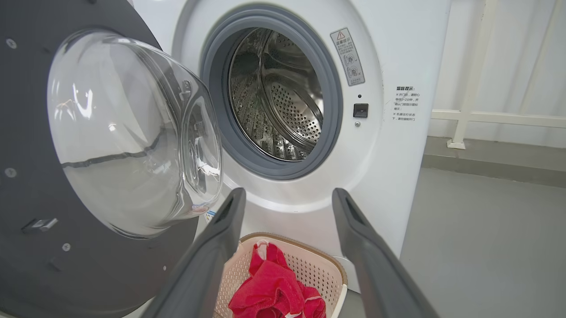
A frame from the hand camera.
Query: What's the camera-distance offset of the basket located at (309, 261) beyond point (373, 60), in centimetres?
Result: 21.0
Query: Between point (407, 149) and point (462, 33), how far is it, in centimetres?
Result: 108.2
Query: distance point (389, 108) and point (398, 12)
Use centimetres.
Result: 11.9
